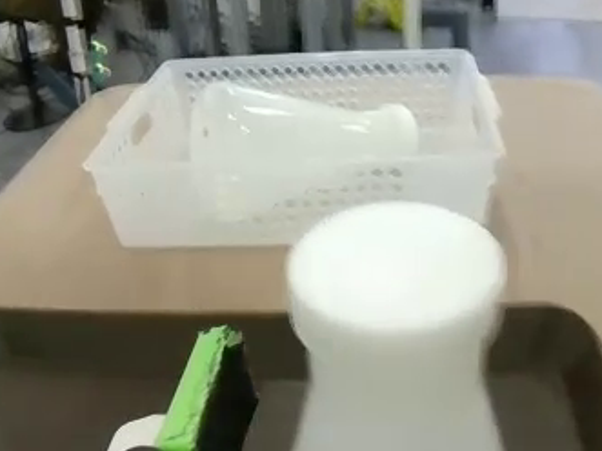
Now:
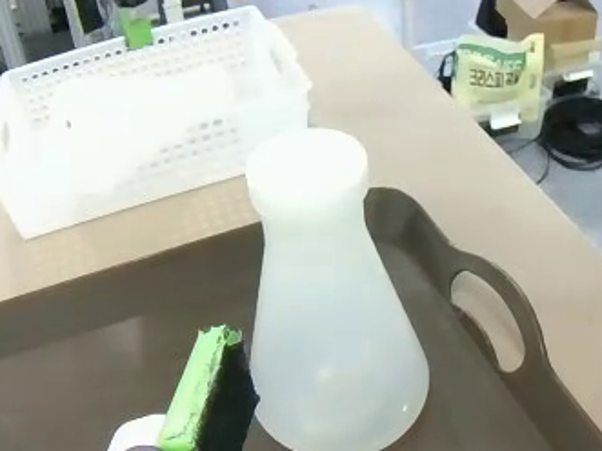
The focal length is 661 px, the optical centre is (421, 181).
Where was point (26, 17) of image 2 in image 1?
[264, 32]
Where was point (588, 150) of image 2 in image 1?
out of view
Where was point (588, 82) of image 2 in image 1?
out of view
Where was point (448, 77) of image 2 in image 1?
out of view
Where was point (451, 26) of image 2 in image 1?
out of view
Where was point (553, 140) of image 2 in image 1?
out of view
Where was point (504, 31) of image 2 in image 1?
out of view
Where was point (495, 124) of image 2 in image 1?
out of view
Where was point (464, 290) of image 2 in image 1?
out of view
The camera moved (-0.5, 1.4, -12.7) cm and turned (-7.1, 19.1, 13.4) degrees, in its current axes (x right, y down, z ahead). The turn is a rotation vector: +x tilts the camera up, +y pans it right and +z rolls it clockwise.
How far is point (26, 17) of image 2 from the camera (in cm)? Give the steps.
Same point in image 1: (264, 32)
Lens distortion: too large to triangulate
Depth ≈ 243.9 cm
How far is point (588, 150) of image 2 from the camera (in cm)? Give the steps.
Same point in image 1: out of view, so can't triangulate
Depth ≈ 205.0 cm
